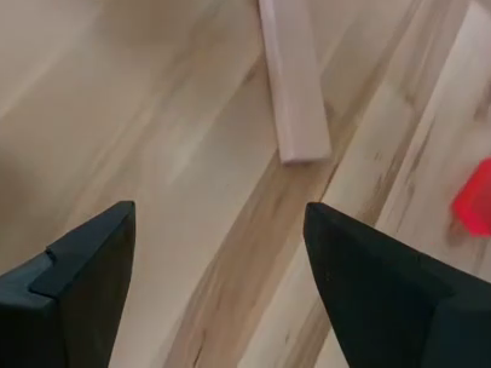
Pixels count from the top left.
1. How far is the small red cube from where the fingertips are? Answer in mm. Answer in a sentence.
The small red cube sits 267mm from the gripper's fingertips.
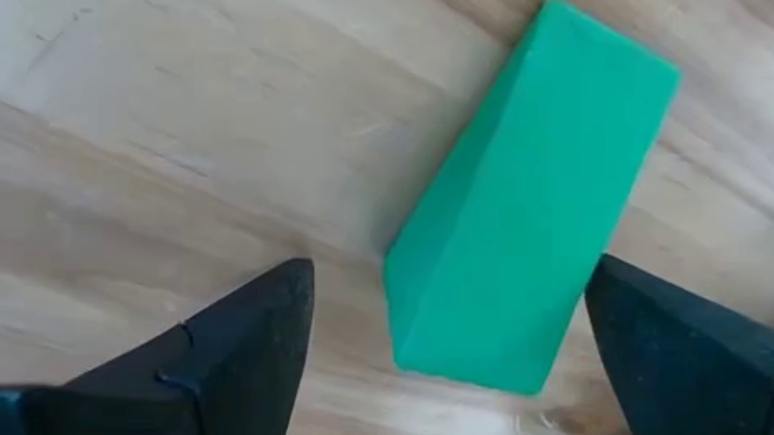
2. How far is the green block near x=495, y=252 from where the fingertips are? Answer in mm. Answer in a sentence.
The green block sits 19mm from the gripper's fingertips.
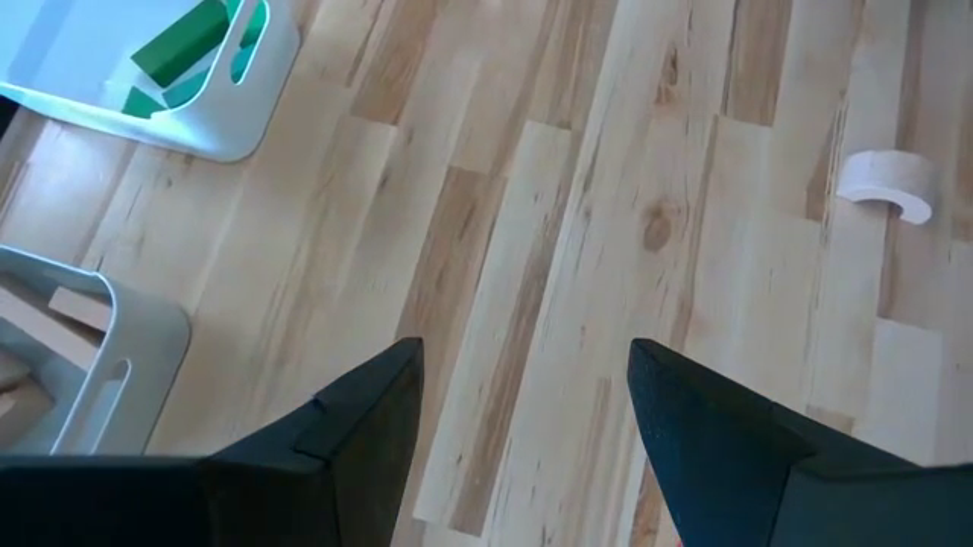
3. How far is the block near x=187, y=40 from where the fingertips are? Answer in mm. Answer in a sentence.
The block near x=187, y=40 sits 380mm from the gripper's fingertips.
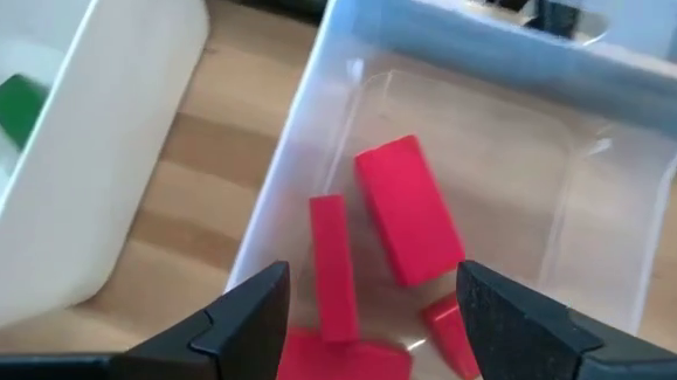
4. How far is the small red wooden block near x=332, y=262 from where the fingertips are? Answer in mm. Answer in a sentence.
The small red wooden block near x=332, y=262 sits 51mm from the gripper's fingertips.
